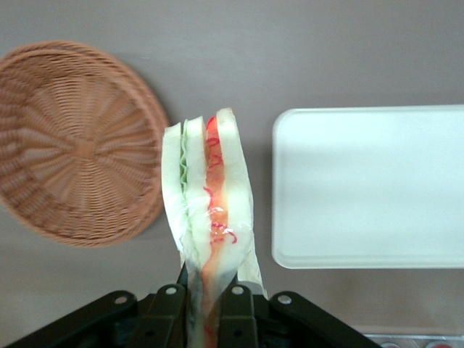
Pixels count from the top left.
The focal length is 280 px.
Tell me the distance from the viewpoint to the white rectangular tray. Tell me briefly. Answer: Roughly 44.5 centimetres from the viewpoint.
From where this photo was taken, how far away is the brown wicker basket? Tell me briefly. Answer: 42.5 centimetres or so.
